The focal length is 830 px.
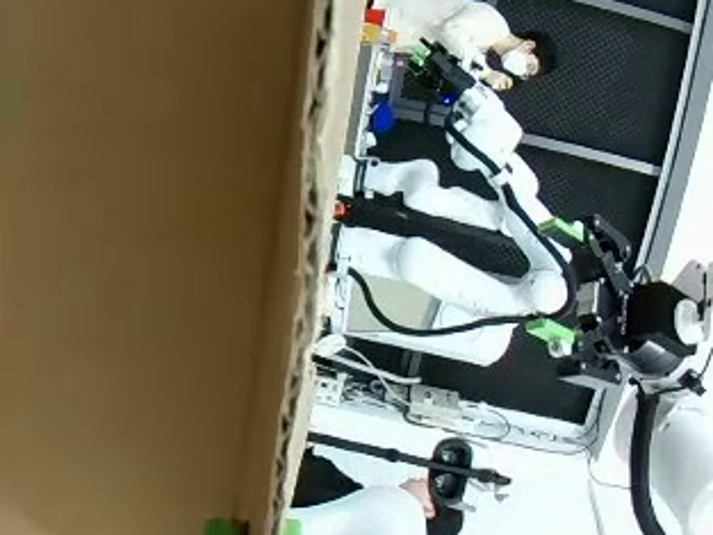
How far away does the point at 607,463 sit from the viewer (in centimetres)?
516.5

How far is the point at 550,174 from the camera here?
4.788 metres

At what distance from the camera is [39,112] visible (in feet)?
0.688

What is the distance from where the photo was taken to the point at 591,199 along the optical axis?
15.810ft

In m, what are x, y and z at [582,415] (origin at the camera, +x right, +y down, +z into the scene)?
(1.506, 0.946, 5.280)

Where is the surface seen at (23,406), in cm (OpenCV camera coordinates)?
(-10.4, 4.3, 24.2)

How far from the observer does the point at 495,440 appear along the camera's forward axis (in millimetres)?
5316

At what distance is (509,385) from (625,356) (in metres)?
4.653

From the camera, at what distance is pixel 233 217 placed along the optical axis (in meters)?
0.210

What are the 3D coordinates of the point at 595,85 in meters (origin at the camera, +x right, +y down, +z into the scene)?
(1.378, -1.048, 4.545)

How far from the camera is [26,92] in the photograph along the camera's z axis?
208 millimetres

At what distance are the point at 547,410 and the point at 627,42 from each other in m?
2.393

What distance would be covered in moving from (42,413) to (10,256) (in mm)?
52

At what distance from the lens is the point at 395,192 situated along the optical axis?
2.876 m

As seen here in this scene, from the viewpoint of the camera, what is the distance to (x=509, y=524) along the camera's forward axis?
4.551 m
